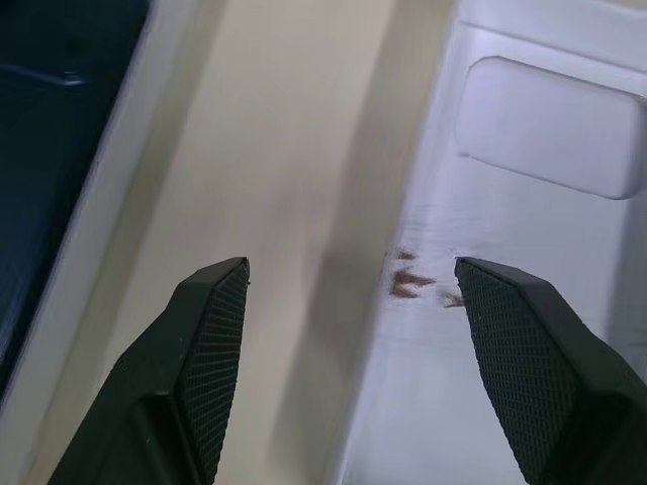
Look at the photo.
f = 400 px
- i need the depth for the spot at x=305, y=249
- The camera is 152 mm from the spot at x=305, y=249.
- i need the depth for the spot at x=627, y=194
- The camera is 164 mm from the spot at x=627, y=194.
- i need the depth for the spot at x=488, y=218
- The camera is 156 mm from the spot at x=488, y=218.
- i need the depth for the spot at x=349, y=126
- The camera is 160 mm from the spot at x=349, y=126.
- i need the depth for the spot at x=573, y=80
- The camera is 169 mm from the spot at x=573, y=80.
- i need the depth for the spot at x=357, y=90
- The camera is 163 mm from the spot at x=357, y=90.
